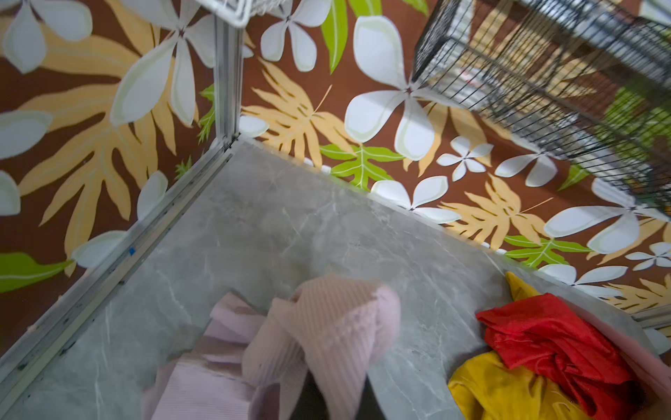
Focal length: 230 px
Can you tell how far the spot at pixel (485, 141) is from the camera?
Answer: Close to 0.448 m.
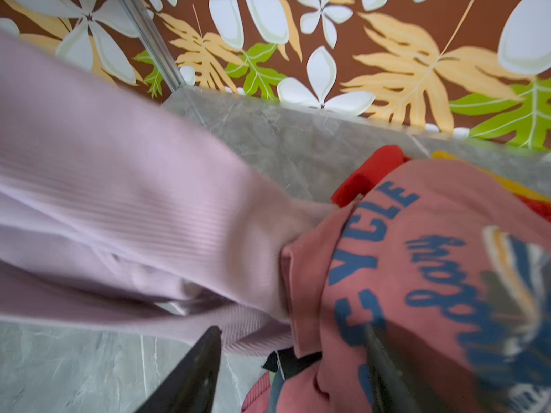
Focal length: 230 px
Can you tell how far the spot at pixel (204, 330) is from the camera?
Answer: Close to 0.120 m.
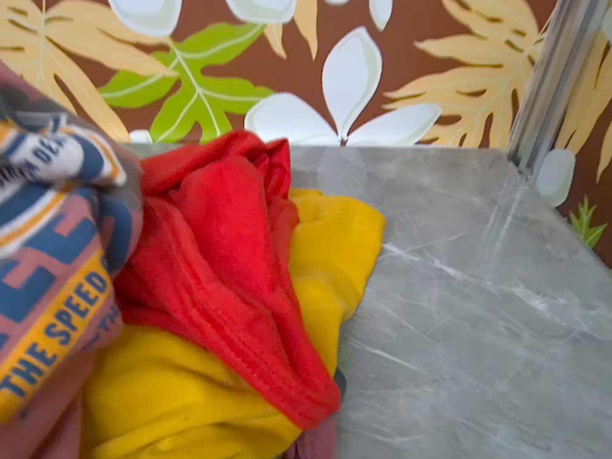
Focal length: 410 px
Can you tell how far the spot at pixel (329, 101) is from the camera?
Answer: Close to 0.481 m.
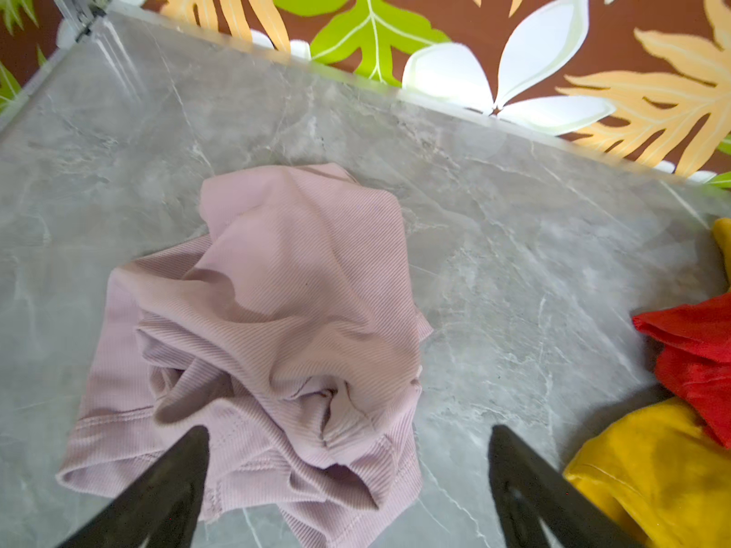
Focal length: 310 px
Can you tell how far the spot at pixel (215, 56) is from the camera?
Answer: Close to 0.302 m.
